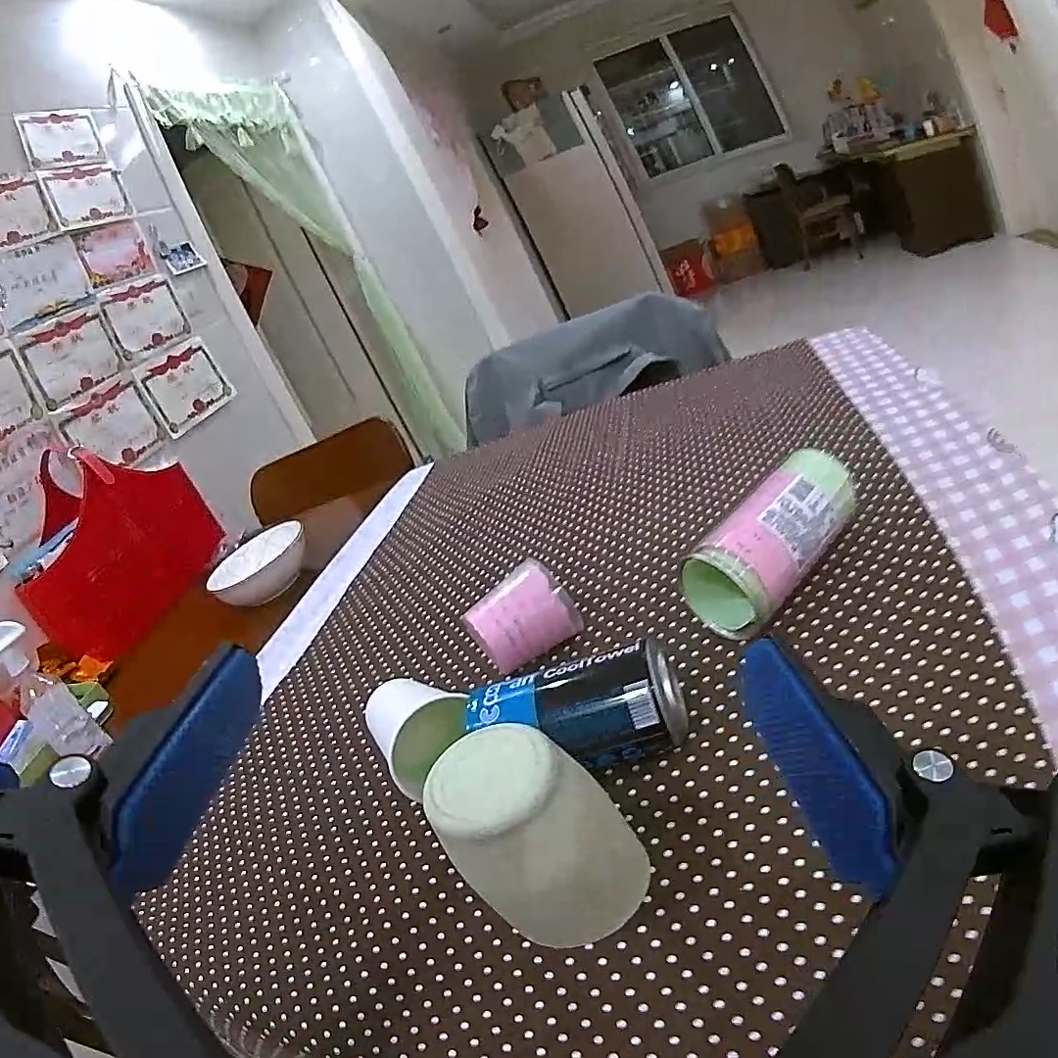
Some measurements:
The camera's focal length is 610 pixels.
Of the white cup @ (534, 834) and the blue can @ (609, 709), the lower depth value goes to the white cup.
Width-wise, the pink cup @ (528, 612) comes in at 6.9cm.
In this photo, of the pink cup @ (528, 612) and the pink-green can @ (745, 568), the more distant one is the pink cup.
